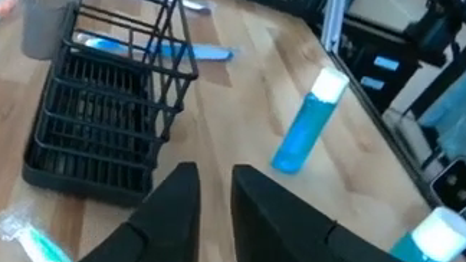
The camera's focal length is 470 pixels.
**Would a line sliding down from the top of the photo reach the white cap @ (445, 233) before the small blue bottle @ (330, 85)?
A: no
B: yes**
A

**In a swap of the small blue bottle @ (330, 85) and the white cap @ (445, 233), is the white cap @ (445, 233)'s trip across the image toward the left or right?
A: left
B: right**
A

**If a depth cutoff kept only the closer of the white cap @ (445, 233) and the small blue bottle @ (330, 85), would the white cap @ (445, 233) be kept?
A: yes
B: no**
A

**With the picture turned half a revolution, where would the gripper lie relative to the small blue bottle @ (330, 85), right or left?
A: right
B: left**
A

